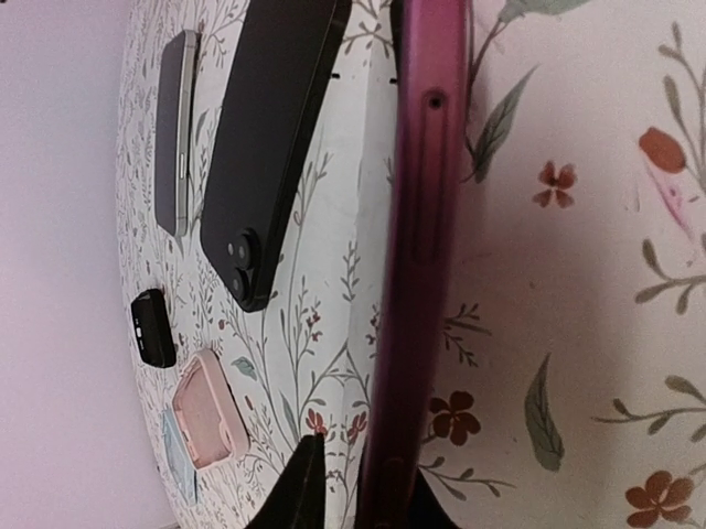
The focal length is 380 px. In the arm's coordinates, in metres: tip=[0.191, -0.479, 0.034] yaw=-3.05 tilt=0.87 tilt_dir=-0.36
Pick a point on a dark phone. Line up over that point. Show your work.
Dark phone: pixel (150, 320)
Spot straight below the gripper: (411, 415)
Gap right in the picture ~ -0.304 m
Gap up in the picture ~ -0.032 m (as if seen from straight overhead; perspective puts the point's pixel above the landing spot)
Picture right, in the arm's axes = (cos(yaw), sin(yaw)) = (cos(-3.05), sin(-3.05)) = (-0.996, -0.091)
Picture up, in the arm's axes = (-sin(yaw), cos(yaw)) = (0.091, -0.996)
Move = gap right * picture right + gap up * picture up = -0.304 * (-0.996, -0.091) + (-0.032) * (0.091, -0.996) = (0.300, 0.060) m
Target = tip + move = (0.191, -0.479) + (0.300, 0.060) = (0.491, -0.419) m
Distance to move = sqrt(0.300**2 + 0.060**2) = 0.306 m
Lined up before moving (within 0.02 m)? 0.306 >= 0.02, so no
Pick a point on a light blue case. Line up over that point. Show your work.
Light blue case: pixel (180, 463)
Spot straight below the gripper: (411, 415)
Gap right in the picture ~ -0.340 m
Gap up in the picture ~ -0.230 m
Picture right, in the arm's axes = (cos(yaw), sin(yaw)) = (cos(-3.05), sin(-3.05)) = (-0.996, -0.091)
Picture up, in the arm's axes = (-sin(yaw), cos(yaw)) = (0.091, -0.996)
Move = gap right * picture right + gap up * picture up = -0.340 * (-0.996, -0.091) + (-0.230) * (0.091, -0.996) = (0.318, 0.260) m
Target = tip + move = (0.191, -0.479) + (0.318, 0.260) = (0.509, -0.219) m
Distance to move = sqrt(0.318**2 + 0.260**2) = 0.411 m
Lined up before moving (within 0.02 m)? 0.411 >= 0.02, so no
